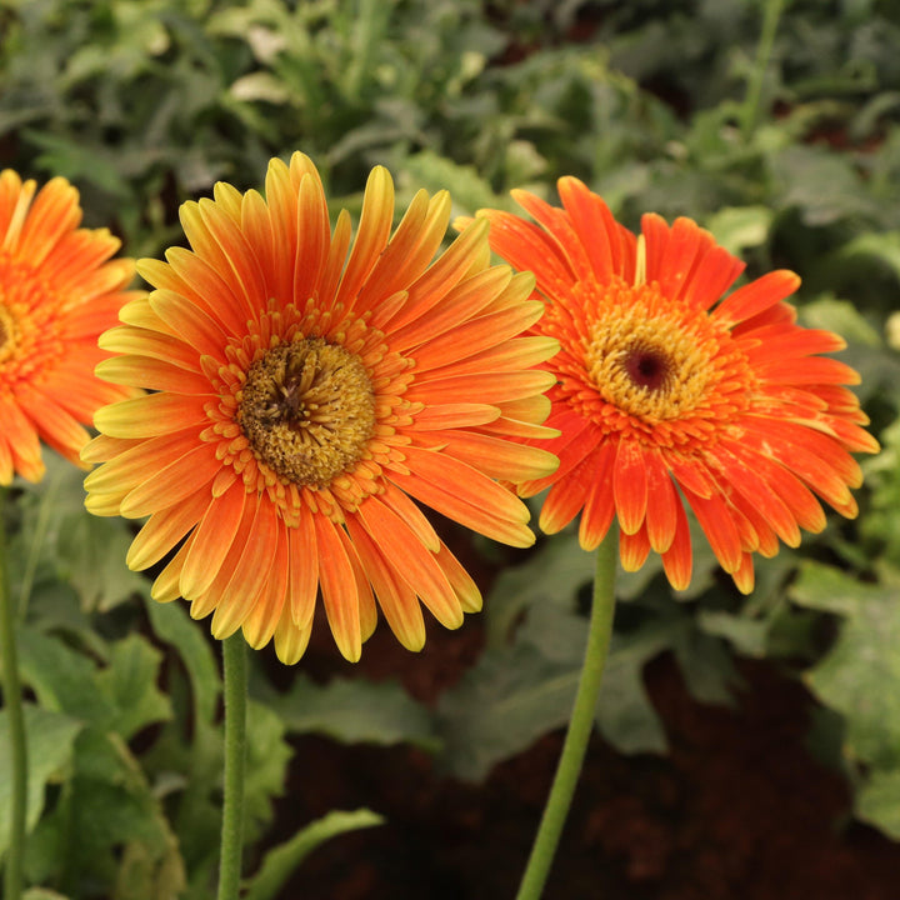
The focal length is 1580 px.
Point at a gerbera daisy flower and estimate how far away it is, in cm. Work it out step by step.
Position in the image: (321, 413)
Endpoints: (228, 634), (423, 191)
Span in the image = √((423 − 228)² + (634 − 191)²) = 484 px
Actual span ≈ 9.5 cm
Depth = focal length × actual span / span in the image = 1580 × 9.5 / 484 = 31.0 cm
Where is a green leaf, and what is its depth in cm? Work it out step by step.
Position in the image: (354, 711)
Endpoints: (261, 696), (434, 724)
Span in the image = √((434 − 261)² + (724 − 696)²) = 175 px
Actual span ≈ 6.0 cm
Depth = focal length × actual span / span in the image = 1580 × 6.0 / 175 = 54.2 cm
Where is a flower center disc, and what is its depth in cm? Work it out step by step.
Position in the image: (308, 410)
Endpoints: (305, 339), (311, 486)
Span in the image = √((311 − 305)² + (486 − 339)²) = 147 px
Actual span ≈ 3.0 cm
Depth = focal length × actual span / span in the image = 1580 × 3.0 / 147 = 32.2 cm
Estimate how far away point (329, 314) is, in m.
0.321
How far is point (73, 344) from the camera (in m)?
0.376
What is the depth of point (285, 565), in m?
0.305
